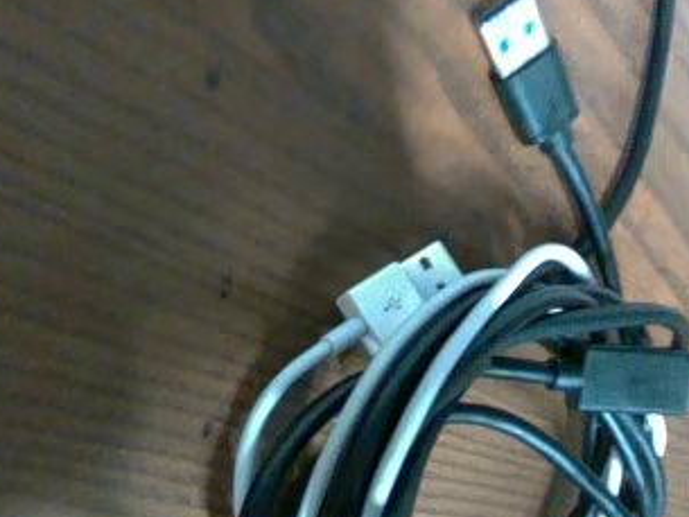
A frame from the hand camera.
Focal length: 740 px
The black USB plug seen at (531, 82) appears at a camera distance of 15 cm.
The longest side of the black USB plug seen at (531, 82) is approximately 3 cm.
